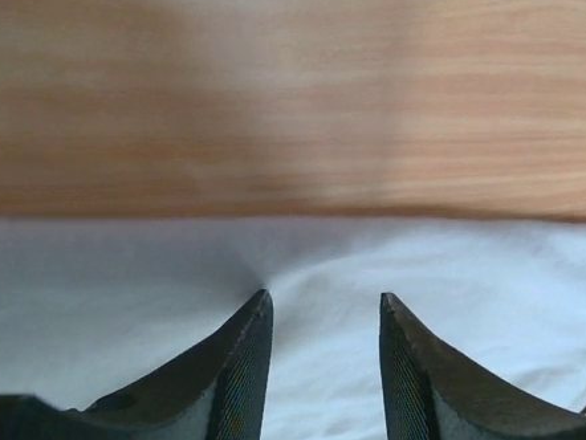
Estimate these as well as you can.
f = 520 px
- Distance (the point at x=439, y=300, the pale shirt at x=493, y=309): 0.041 meters
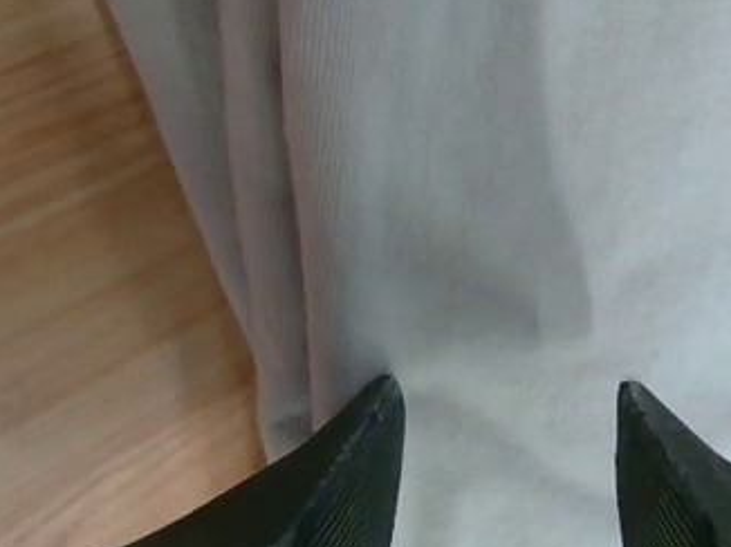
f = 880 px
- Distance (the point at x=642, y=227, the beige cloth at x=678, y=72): 0.030 meters
